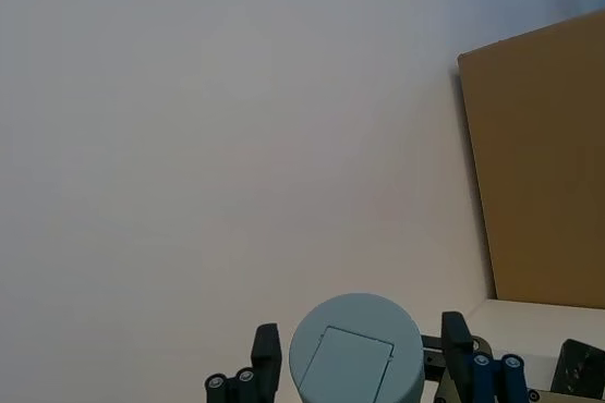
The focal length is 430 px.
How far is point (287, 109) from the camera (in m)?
0.55
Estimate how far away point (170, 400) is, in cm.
41.5
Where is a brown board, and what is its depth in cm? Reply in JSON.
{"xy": [577, 105], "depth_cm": 75.0}
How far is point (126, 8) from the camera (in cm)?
41.4
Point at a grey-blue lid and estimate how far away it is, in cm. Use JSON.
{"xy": [357, 347], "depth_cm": 17.3}
